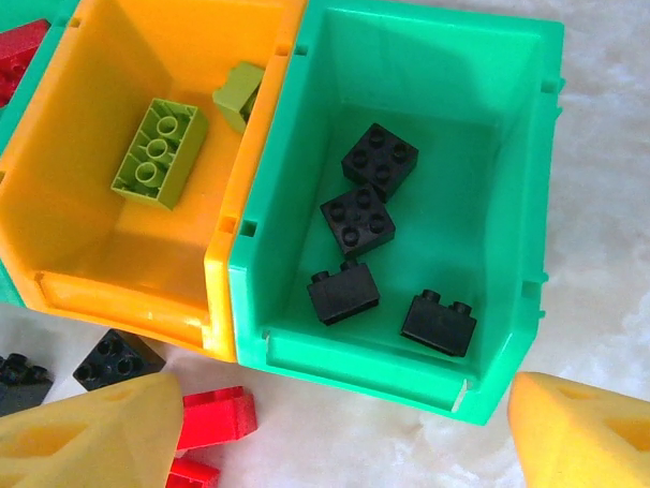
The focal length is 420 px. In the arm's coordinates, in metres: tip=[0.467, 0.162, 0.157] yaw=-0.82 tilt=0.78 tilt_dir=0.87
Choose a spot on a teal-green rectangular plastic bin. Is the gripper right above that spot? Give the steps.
Teal-green rectangular plastic bin: at (504, 114)
Where the gripper would land: (371, 385)
Offset right in the image ≈ 0.078 m
Offset up in the image ≈ 0.144 m
Image right, in the arm's axes = (cos(yaw), sin(yaw)) = (cos(-0.82), sin(-0.82)) = (0.682, -0.731)
Image up, in the arm's axes = (-sin(yaw), cos(yaw)) = (0.731, 0.682)
Move = offset right * image right + offset up * image up = 0.078 * (0.682, -0.731) + 0.144 * (0.731, 0.682) = (0.158, 0.041) m
Goal = tip + move = (0.467, 0.162) + (0.158, 0.041) = (0.625, 0.203) m
Distance to move = sqrt(0.158^2 + 0.041^2) = 0.163 m
Lined up (within 0.02 m)? 0.163 >= 0.02, so no
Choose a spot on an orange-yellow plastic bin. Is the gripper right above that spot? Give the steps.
Orange-yellow plastic bin: at (64, 220)
Where the gripper would land: (371, 385)
Offset right in the image ≈ -0.161 m
Offset up in the image ≈ 0.084 m
Image right, in the arm's axes = (cos(yaw), sin(yaw)) = (cos(-0.82), sin(-0.82)) = (0.682, -0.731)
Image up, in the arm's axes = (-sin(yaw), cos(yaw)) = (0.731, 0.682)
Move = offset right * image right + offset up * image up = -0.161 * (0.682, -0.731) + 0.084 * (0.731, 0.682) = (-0.048, 0.175) m
Goal = tip + move = (0.467, 0.162) + (-0.048, 0.175) = (0.419, 0.337) m
Distance to move = sqrt((-0.048)^2 + 0.175^2) = 0.181 m
Lined up (within 0.02 m)? 0.181 >= 0.02, so no
